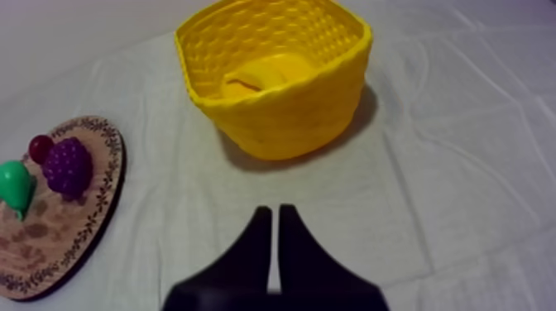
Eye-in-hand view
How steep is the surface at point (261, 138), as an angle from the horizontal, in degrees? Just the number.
80

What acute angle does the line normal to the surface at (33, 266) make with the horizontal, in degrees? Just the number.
81

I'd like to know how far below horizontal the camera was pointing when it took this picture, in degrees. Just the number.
50

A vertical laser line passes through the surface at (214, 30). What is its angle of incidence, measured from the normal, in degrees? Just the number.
85

